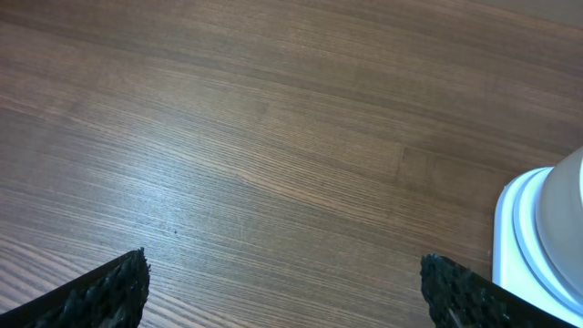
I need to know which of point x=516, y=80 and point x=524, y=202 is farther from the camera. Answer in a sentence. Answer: Checking point x=516, y=80 against point x=524, y=202, the farther from the camera turns out to be point x=516, y=80.
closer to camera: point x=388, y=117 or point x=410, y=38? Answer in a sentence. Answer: The nearer to the camera, of point x=388, y=117 and point x=410, y=38, is point x=388, y=117.
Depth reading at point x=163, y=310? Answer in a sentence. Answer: Along the camera's viewing axis, point x=163, y=310 is 254 mm out.
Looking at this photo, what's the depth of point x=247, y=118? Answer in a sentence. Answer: The depth of point x=247, y=118 is 334 mm.
